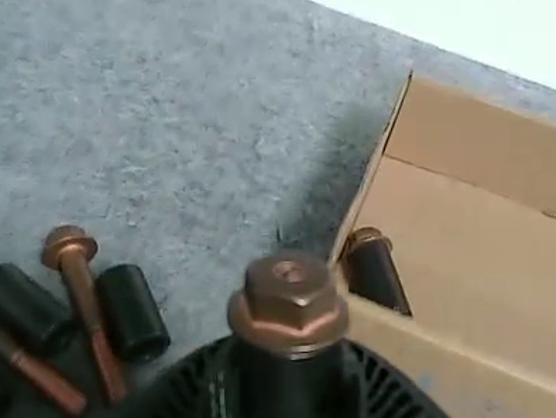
Between the surface at (326, 271) and the surface at (186, 317), which is nearer the lens?
the surface at (326, 271)

Need the closer of the surface at (257, 396) and the surface at (477, 98) to the camera.
the surface at (257, 396)

How far away from the viewer does the surface at (446, 147) sit (inches)?
13 in

How far does the surface at (521, 160) lie from the point of view of this shot (inches)?
12 in

what is distance between the surface at (446, 147) and the surface at (374, 277)
(Unit: inches)
4 in

How far is the surface at (374, 277) from where the picture was taken (inches)?
10 in

Say how far the surface at (477, 98) is from the surface at (186, 317). (Unit: inches)
7 in

